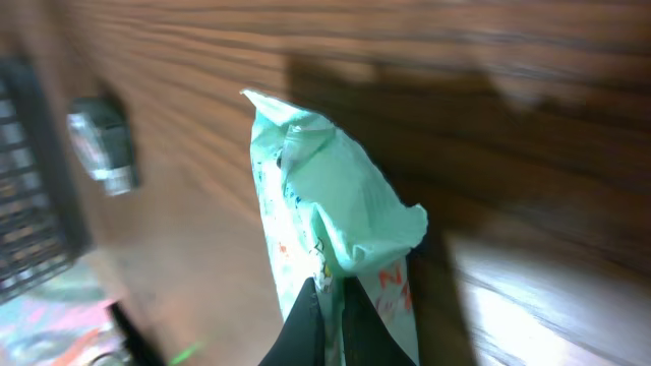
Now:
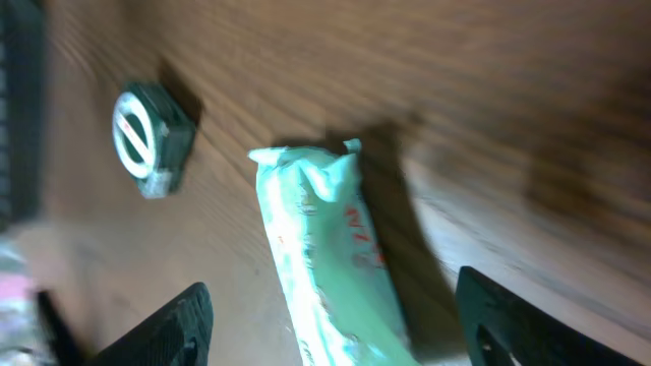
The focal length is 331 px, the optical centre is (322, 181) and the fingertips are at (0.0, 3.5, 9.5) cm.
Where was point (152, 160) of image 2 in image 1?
[102, 161]
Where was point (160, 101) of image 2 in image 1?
[93, 110]
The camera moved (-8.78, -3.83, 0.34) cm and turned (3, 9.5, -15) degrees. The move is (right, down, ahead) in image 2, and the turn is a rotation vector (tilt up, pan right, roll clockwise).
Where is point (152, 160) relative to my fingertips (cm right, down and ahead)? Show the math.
Same point in image 1: (102, 161)
Lens distortion: small
Without the rotation = (102, 161) rotated by (-3, -9.5, 15) degrees = (28, 105)
Disparity in x = 28 - 152 = -124 px
Pixels from centre = 28 - 322 = -294 px
Depth = (focal length · move right - pixels from centre · move ahead) / disparity = (331 · (-8.78) - (-294) · 0.34) / (-124) = (-2906.18 - (-99.96)) / (-124) = -2806.22 / (-124) = 22.6 cm
Right of the camera ≈ -11.7 cm
Down from the camera ≈ -1.5 cm
From the fingertips = (right, down, depth) - fingertips = (-11.7, -1.5, 22.6) - (0.0, 3.5, 9.5) = (-11.7, -5.0, 13.1) cm
Between the fingers? no
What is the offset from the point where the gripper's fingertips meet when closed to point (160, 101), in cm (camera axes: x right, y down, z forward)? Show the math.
Same point in image 1: (93, 110)
Lens distortion: small
Without the rotation = (93, 110) rotated by (-3, -9.5, 15) degrees = (35, 48)
Disparity in x = 35 - 160 = -125 px
Pixels from centre = 35 - 322 = -287 px
Depth = (focal length · move right - pixels from centre · move ahead) / disparity = (331 · (-8.78) - (-287) · 0.34) / (-125) = (-2906.18 - (-97.58)) / (-125) = -2808.6 / (-125) = 22.5 cm
Right of the camera = (x - centre x) · depth / focal length = (160 - 322) · 22.5 / 331 = -11.0 cm
Down from the camera = (y - centre y) · depth / focal length = (101 - 181) · 22.5 / 331 = -5.4 cm
From the fingertips = (right, down, depth) - fingertips = (-11.0, -5.4, 22.5) - (0.0, 3.5, 9.5) = (-11.0, -8.9, 13.0) cm
Between the fingers? no
